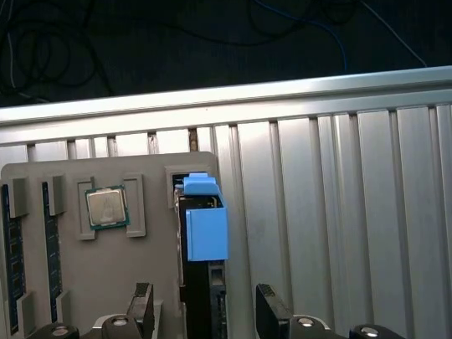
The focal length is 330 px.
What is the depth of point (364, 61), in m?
1.148
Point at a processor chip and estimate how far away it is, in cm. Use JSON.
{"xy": [106, 202], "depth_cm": 30.4}
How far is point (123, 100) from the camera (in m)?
0.322
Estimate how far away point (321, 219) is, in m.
0.326
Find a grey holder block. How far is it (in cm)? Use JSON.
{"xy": [132, 180], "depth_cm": 30.9}
